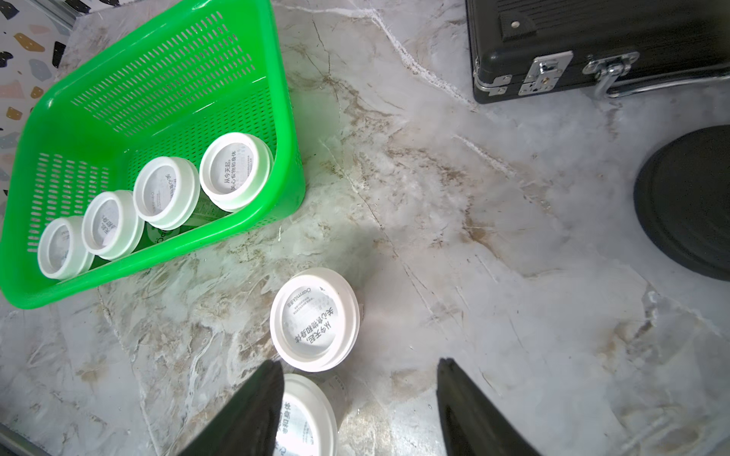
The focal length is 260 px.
> Compute the x-y correction (end-effector frame, no approach) needed to point the gripper at the black case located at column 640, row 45.
A: 211 mm left and 116 mm up B: 211 mm left and 116 mm down C: 211 mm right and 116 mm up D: 211 mm right and 116 mm down
C
> How far in front of the end effector tip, along its axis, is the black case?
A: 170 mm B: 337 mm
A
> Figure out whether the green basket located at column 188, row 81 lies left or right of the hand.
A: right B: left
B
> Is the tool tip left of the white lid located at column 64, row 258?
A: Yes B: No
B
